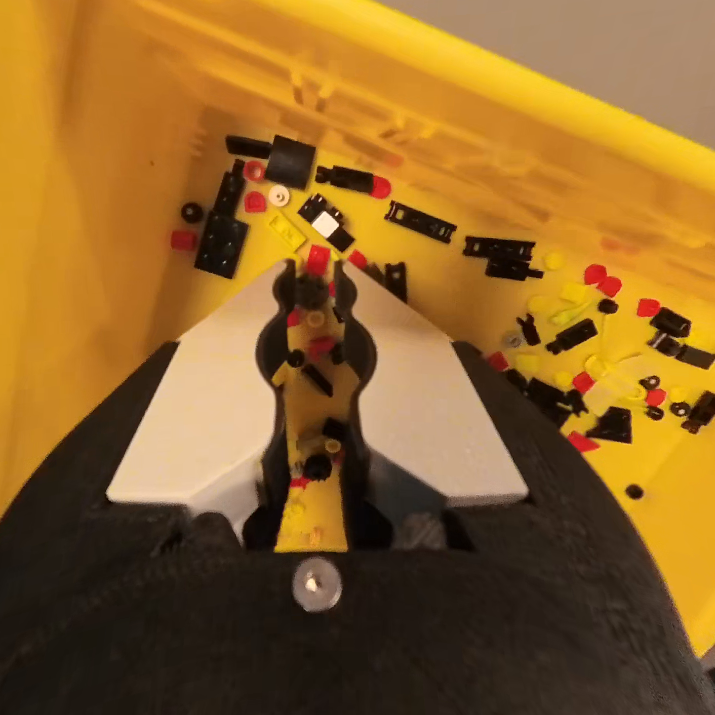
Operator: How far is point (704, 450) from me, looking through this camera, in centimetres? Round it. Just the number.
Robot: 22
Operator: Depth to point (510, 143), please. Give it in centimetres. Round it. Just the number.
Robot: 8
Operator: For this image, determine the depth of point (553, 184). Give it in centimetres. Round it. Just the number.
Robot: 9
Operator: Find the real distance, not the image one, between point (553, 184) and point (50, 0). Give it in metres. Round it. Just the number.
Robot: 0.11
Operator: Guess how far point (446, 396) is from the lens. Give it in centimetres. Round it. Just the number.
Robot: 9
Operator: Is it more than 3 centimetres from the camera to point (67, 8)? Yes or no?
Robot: yes
